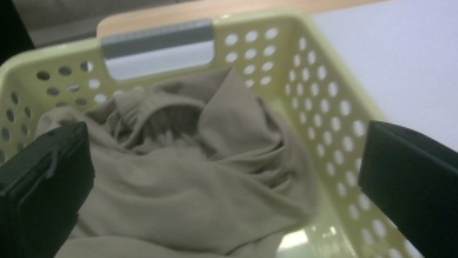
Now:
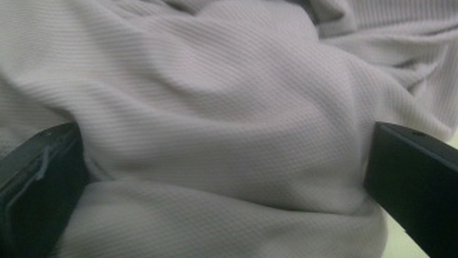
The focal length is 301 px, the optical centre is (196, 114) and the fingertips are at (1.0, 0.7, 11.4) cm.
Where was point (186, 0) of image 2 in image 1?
[143, 150]
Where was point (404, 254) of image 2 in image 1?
out of view
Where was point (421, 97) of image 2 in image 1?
[279, 189]
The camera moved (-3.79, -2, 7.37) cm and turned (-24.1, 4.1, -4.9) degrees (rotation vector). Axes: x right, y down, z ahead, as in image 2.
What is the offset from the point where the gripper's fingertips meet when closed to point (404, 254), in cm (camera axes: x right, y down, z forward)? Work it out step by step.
Same point in image 1: out of view, so can't triangulate
Depth by eye ≈ 11.7 cm
Right of the camera = (x - centre x) × depth / focal length = (404 - 196) × 11.7 / 301 = 8.1 cm
Down from the camera = (y - centre y) × depth / focal length = (254 - 114) × 11.7 / 301 = 5.4 cm
From the fingertips = (right, down, depth) - fingertips = (8.1, 5.4, 11.7) - (1.0, 0.7, 11.4) = (7.1, 4.7, 0.3) cm
Between the fingers? no
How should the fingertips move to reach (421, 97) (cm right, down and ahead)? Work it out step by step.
Same point in image 1: (279, 189)
Lens distortion: small
Without the rotation = (279, 189) rotated by (24.1, -4.1, 4.9) degrees = (254, 66)
Shift in x = 254 - 421 = -167 px
Pixels from centre = 254 - 196 = 58 px
Depth = (focal length × move right - pixels from centre × move ahead) / shift = (301 × (-3.79) - 58 × 7.37) / (-167) = (-1140.79 - 427.46) / (-167) = -1568.25 / (-167) = 9.4 cm
Right of the camera = (x - centre x) × depth / focal length = (421 - 196) × 9.4 / 301 = 7.0 cm
Down from the camera = (y - centre y) × depth / focal length = (97 - 114) × 9.4 / 301 = -0.5 cm
From the fingertips = (right, down, depth) - fingertips = (7.0, -0.5, 9.4) - (1.0, 0.7, 11.4) = (6.0, -1.2, -2.0) cm
Between the fingers? no
